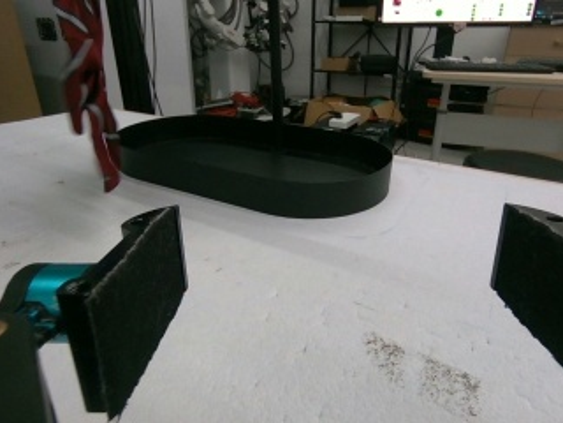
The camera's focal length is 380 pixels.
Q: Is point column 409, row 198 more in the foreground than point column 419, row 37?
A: Yep.
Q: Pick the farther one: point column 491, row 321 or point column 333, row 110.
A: Point column 333, row 110, I'd say.
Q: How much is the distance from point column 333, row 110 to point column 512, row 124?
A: Estimated: 3.6ft.
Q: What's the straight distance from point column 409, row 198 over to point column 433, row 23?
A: It comes to 5.0ft.
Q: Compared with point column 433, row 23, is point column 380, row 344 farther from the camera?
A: Nope.
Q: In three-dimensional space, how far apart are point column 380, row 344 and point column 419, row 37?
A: Best guess: 10.6ft.
